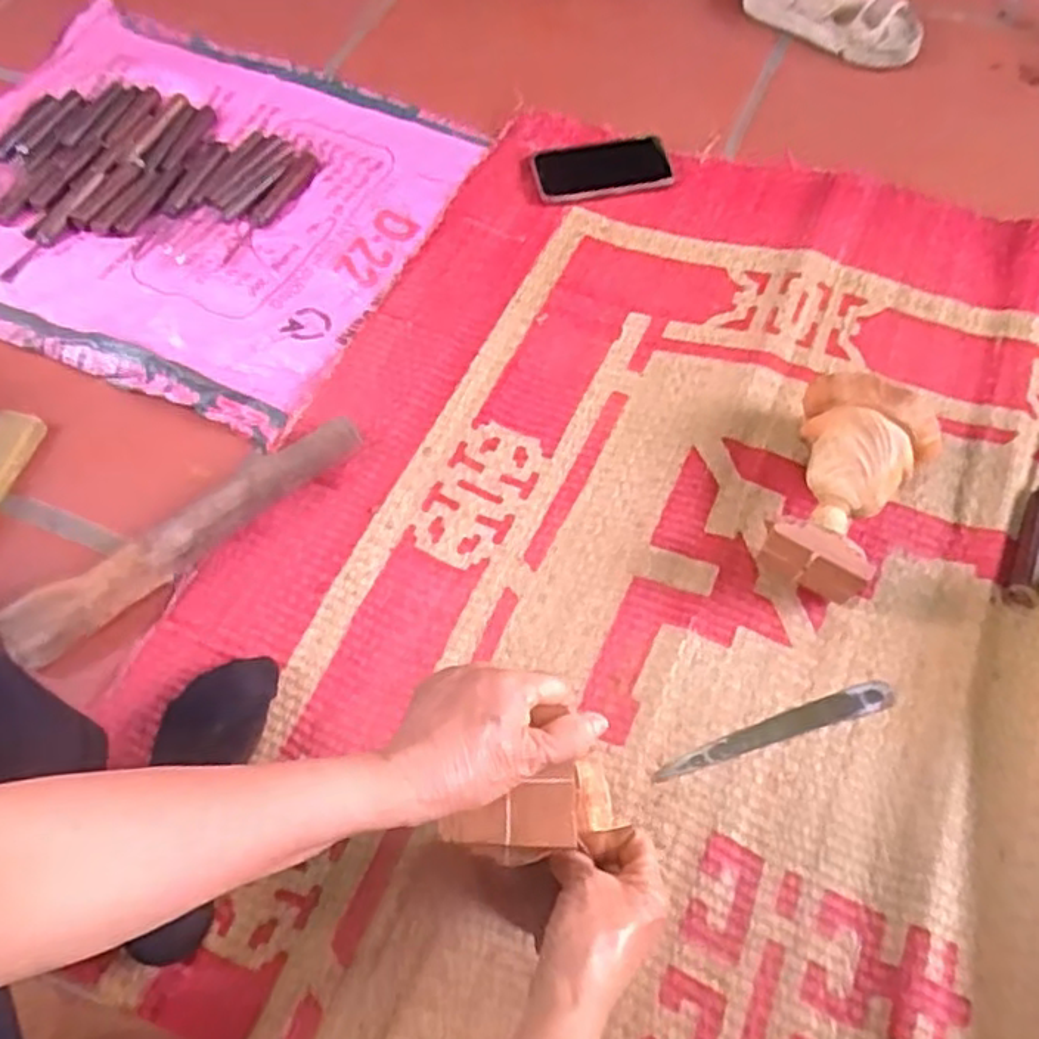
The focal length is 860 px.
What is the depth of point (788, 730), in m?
0.664
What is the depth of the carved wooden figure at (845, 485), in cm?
71.5
